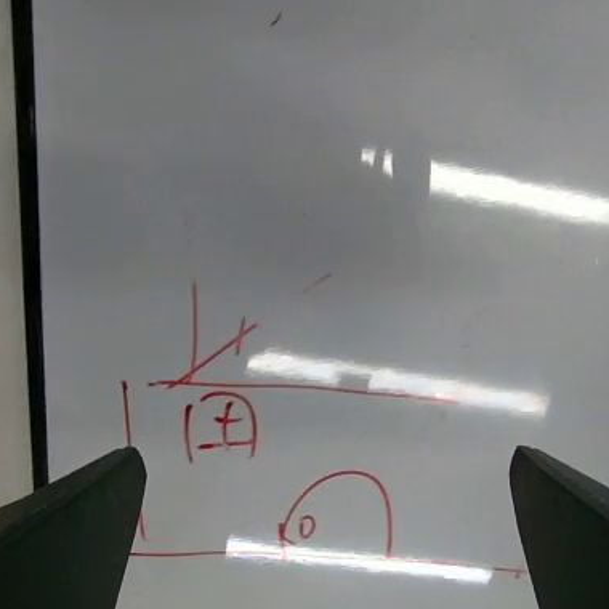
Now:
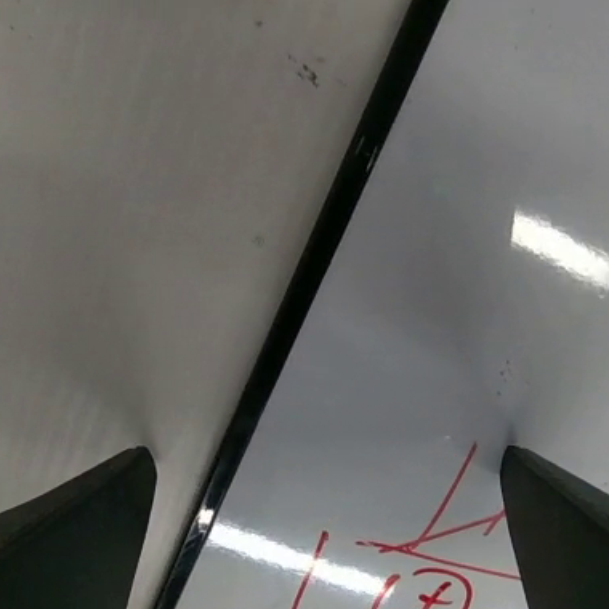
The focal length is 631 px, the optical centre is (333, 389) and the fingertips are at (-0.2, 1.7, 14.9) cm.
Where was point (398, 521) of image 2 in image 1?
[169, 359]
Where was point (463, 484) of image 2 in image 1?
[202, 317]
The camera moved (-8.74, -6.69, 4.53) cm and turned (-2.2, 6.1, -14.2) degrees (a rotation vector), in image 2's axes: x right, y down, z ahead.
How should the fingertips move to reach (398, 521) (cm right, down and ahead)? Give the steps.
Same point in image 1: (169, 359)
Lens distortion: small
Without the rotation = (169, 359) rotated by (2.2, -6.1, 14.2) degrees = (111, 284)
Shift in x = 111 - 398 = -287 px
Pixels from centre = 111 - 333 = -222 px
Depth = (focal length * move right - pixels from centre * move ahead) / shift = (631 * (-8.74) - (-222) * 4.53) / (-287) = (-5514.94 - (-1005.66)) / (-287) = -4509.28 / (-287) = 15.7 cm
Right of the camera = (x - centre x) * depth / focal length = (398 - 333) * 15.7 / 631 = 1.6 cm
Down from the camera = (y - centre y) * depth / focal length = (521 - 389) * 15.7 / 631 = 3.3 cm
Offset = (right, down, depth) - fingertips = (1.6, 3.3, 15.7) - (-0.2, 1.7, 14.9) = (1.8, 1.6, 0.8) cm
Between the fingers? maybe
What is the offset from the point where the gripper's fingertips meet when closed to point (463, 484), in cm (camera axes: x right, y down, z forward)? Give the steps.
Same point in image 1: (202, 317)
Lens distortion: small
Without the rotation = (202, 317) rotated by (2.2, -6.1, 14.2) degrees = (155, 251)
Shift in x = 155 - 463 = -308 px
Pixels from centre = 155 - 333 = -178 px
Depth = (focal length * move right - pixels from centre * move ahead) / shift = (631 * (-8.74) - (-178) * 4.53) / (-308) = (-5514.94 - (-806.34)) / (-308) = -4708.6 / (-308) = 15.3 cm
Right of the camera = (x - centre x) * depth / focal length = (463 - 333) * 15.3 / 631 = 3.2 cm
Down from the camera = (y - centre y) * depth / focal length = (484 - 389) * 15.3 / 631 = 2.3 cm
Offset = (right, down, depth) - fingertips = (3.2, 2.3, 15.3) - (-0.2, 1.7, 14.9) = (3.4, 0.6, 0.4) cm
Between the fingers? maybe
